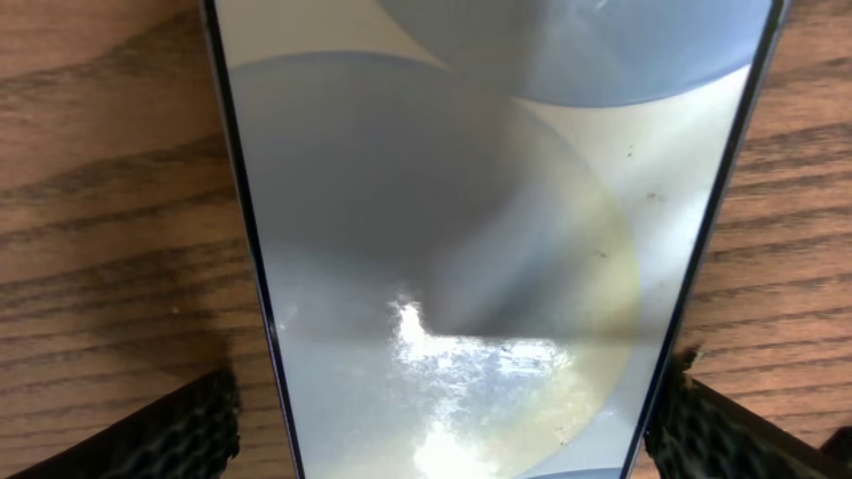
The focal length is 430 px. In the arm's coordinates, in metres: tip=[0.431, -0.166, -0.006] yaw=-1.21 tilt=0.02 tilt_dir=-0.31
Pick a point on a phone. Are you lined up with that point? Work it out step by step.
Phone: pixel (453, 426)
Where the gripper would land: (422, 393)
Gap right in the image: about 0.006 m
Gap up in the image: about -0.003 m
Image right, in the arm's axes = (cos(yaw), sin(yaw)) = (cos(-1.21), sin(-1.21)) = (0.353, -0.936)
Image up, in the arm's axes = (-sin(yaw), cos(yaw)) = (0.936, 0.353)
Move = gap right * image right + gap up * image up = 0.006 * (0.353, -0.936) + (-0.003) * (0.936, 0.353) = (-0.001, -0.007) m
Goal = tip + move = (0.431, -0.166) + (-0.001, -0.007) = (0.430, -0.173) m
Length of the move = sqrt((-0.001)^2 + (-0.007)^2) = 0.007 m
Lined up (within 0.02 m)? 0.007 < 0.02, so yes
